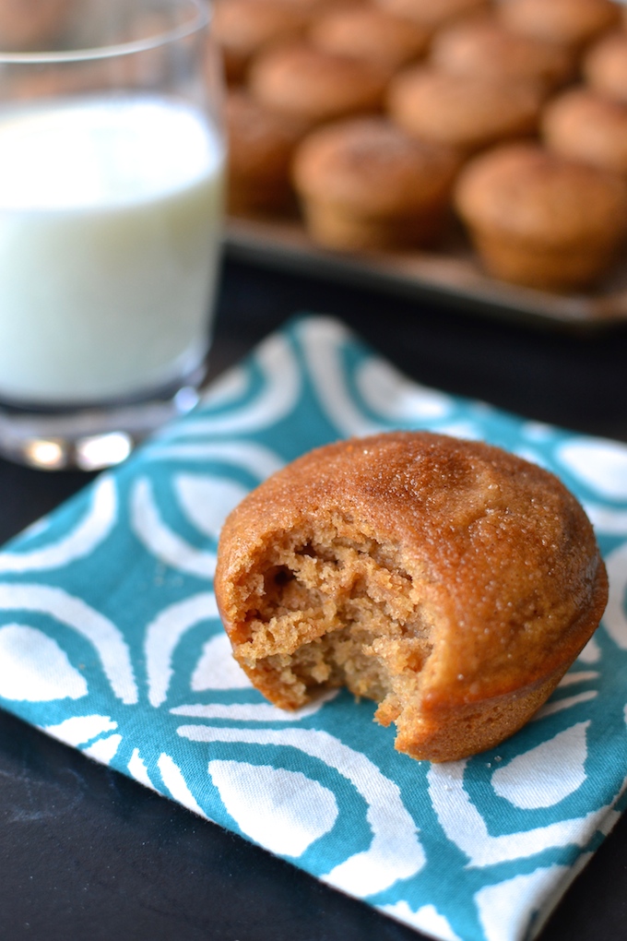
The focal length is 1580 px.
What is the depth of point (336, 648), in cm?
45.9
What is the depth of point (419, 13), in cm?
81.5
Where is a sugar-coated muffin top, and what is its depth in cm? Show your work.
Pixel: (373, 167)
Opposite edges: (294, 159), (454, 176)
Size in pixels = sqrt((454 - 294)^2 + (176 - 159)^2) = 161 px
Physical size: about 6.9 cm
Distance from the camera = focal length * physical size / size in pixels = 1580 * 6.9 / 161 = 67.7 cm
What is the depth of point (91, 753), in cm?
44.3
